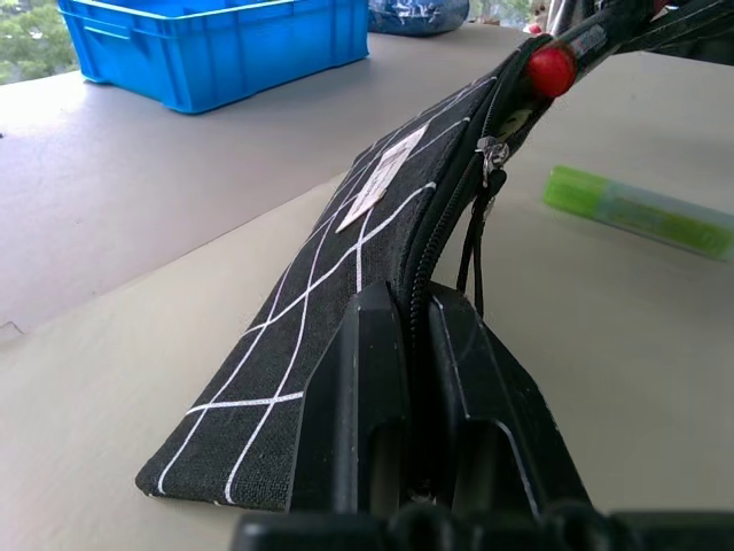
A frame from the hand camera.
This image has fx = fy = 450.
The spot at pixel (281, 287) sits 19 cm from the camera.
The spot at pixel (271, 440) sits 12 cm from the camera.
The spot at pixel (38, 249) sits 23 cm from the camera.
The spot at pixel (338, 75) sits 51 cm from the camera.
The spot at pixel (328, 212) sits 22 cm from the camera.
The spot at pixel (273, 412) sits 13 cm from the camera.
